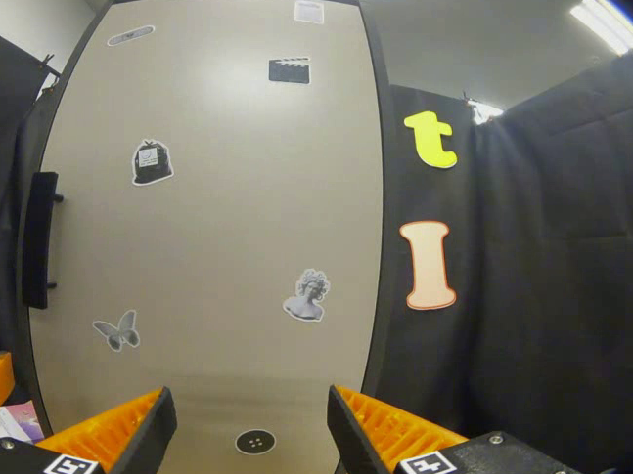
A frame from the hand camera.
The depth of the point at 380,213 is 29.2 cm.
The depth of the point at 314,172 is 28.4 cm.
The depth of the point at 213,179 is 26.7 cm.
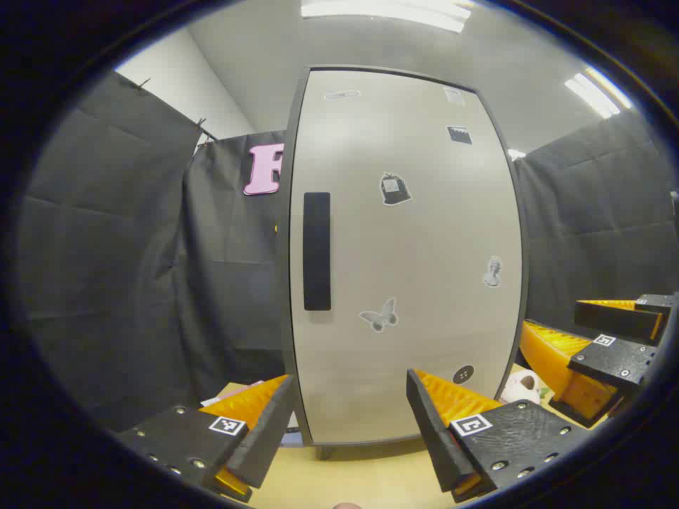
The depth of the point at 305,267 is 27.9 cm.
The depth of the dark vertical handle located at 317,251 is 28.0 cm.
The depth of the tall pale cabinet door located at 404,268 is 28.6 cm.
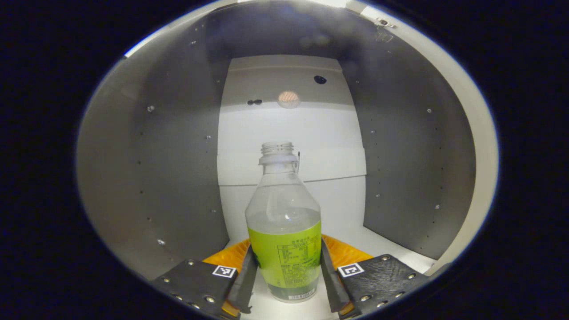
The depth of the cabinet located at 178,177 is 16.1 cm.
The depth of the bottle located at 284,239 is 8.5 cm.
The depth of the point at 300,162 is 32.7 cm.
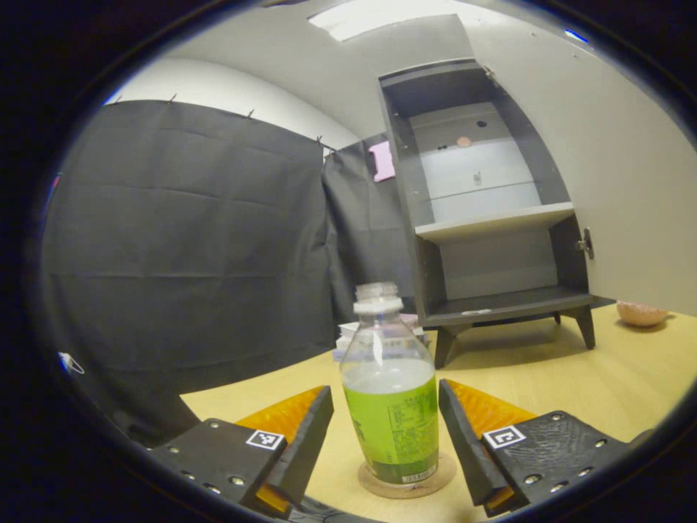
The depth of the bottle located at 391,392 is 10.9 cm.
The depth of the point at 557,179 is 34.6 cm.
The depth of the point at 325,333 is 118.7 cm.
